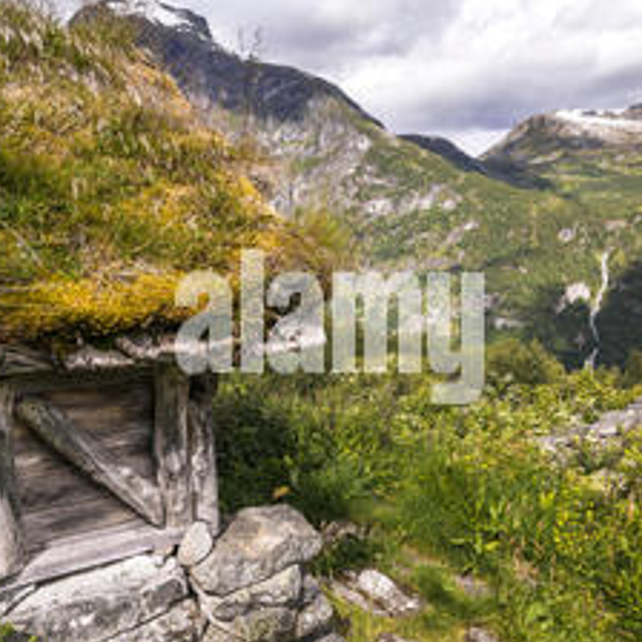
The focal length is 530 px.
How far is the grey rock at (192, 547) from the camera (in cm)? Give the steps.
Opposite edges: (207, 523), (185, 566)
Physical span: about 32.9 cm
Span in the image = sqrt((207 - 185)^2 + (566 - 523)^2) = 48 px
Distance from the camera = focal length * physical span / span in the image = 530 * 32.9 / 48 = 363.3 cm
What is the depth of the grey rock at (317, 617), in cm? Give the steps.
Opposite edges: (316, 592), (316, 634)
Physical span: about 30.4 cm
Span in the image = 634 - 592 = 42 px
Distance from the camera = focal length * physical span / span in the image = 530 * 30.4 / 42 = 383.6 cm
